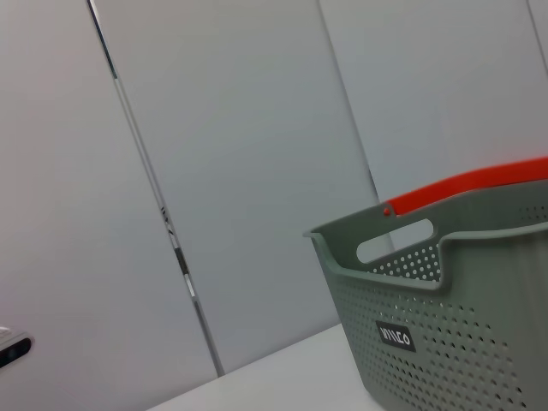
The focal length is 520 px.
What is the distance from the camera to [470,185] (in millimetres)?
658

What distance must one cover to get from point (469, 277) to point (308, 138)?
0.586 m

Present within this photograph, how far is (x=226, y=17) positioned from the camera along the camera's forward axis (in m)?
0.853

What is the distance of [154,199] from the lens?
2.685 ft

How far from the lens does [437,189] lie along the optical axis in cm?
66.6

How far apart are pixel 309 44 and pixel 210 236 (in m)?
0.370

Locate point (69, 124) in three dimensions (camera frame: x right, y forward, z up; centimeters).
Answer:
(-31.4, 78.6, 12.4)

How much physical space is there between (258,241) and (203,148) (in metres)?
0.177

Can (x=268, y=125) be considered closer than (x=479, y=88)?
No

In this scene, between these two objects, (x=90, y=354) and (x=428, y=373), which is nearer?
(x=428, y=373)

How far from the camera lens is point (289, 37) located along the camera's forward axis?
88.4 cm

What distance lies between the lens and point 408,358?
1.462ft

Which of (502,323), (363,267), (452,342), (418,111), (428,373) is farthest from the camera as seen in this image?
(418,111)

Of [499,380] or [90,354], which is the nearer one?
[499,380]

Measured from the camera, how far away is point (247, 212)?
0.859m

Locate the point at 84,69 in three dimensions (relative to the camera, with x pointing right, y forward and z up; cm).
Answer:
(-29.5, 79.3, 20.8)

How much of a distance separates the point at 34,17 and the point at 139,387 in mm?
580

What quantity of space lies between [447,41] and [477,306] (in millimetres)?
444

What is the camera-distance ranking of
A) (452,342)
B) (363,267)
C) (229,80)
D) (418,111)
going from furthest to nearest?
1. (229,80)
2. (418,111)
3. (363,267)
4. (452,342)

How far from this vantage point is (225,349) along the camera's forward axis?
845mm

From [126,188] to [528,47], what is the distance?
1.902 feet

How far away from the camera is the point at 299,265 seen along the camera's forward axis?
2.892 feet

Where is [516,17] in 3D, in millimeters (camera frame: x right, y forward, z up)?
(260, 572, 208)
